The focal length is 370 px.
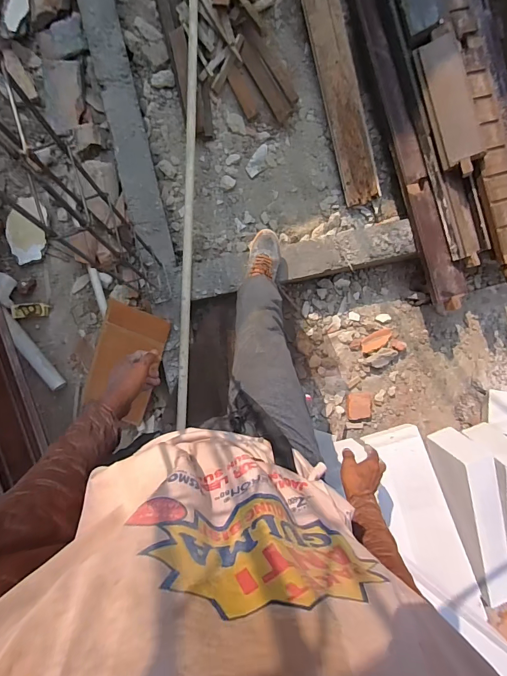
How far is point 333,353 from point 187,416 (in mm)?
684

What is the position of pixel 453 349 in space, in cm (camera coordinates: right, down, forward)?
(92.2, 5.2, 169.8)

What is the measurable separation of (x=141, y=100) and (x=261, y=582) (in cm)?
170.6

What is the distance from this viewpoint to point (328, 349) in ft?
5.315

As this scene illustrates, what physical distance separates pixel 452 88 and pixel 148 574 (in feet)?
5.308

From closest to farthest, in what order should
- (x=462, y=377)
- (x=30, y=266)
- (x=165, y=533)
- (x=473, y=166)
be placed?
1. (x=165, y=533)
2. (x=473, y=166)
3. (x=30, y=266)
4. (x=462, y=377)

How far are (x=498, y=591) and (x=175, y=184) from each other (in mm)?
1972

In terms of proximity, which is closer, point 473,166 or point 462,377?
point 473,166

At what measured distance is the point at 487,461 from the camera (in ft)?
4.013

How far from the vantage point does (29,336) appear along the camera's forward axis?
145.3cm

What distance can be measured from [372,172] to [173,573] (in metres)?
1.576

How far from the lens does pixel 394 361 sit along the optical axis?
1651 mm

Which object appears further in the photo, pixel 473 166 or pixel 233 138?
pixel 233 138

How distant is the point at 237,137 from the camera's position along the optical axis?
1.559m

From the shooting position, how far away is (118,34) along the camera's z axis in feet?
4.483

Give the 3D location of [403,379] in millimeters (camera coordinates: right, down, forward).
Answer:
(690, 192, 1692)

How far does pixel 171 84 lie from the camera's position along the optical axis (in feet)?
4.959

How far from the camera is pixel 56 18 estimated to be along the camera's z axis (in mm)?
1442

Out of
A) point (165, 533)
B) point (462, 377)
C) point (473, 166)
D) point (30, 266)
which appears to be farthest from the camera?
point (462, 377)

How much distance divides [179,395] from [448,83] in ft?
4.681

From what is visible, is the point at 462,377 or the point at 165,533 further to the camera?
the point at 462,377

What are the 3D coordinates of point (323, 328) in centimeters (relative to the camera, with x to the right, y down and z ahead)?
(30.7, -4.2, 161.1)

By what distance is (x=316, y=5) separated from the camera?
1416 mm
